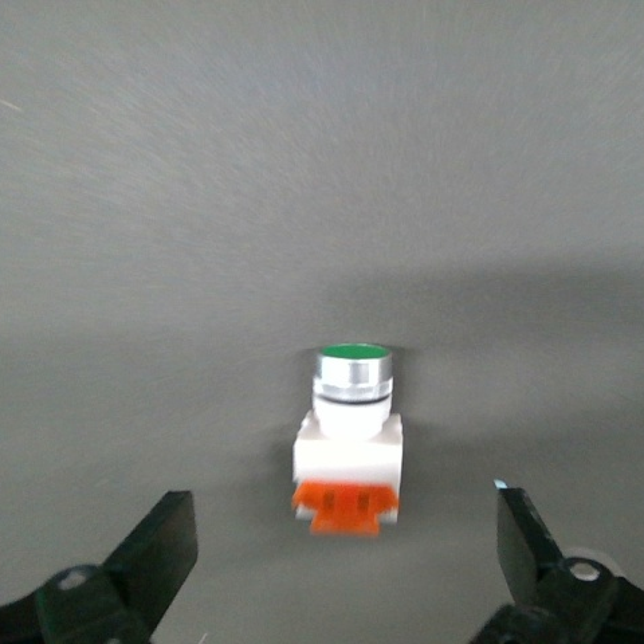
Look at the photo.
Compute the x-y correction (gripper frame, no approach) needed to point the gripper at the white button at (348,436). Left 0.1 cm, up 2.2 cm.
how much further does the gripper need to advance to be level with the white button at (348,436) Approx. 2.1 cm.
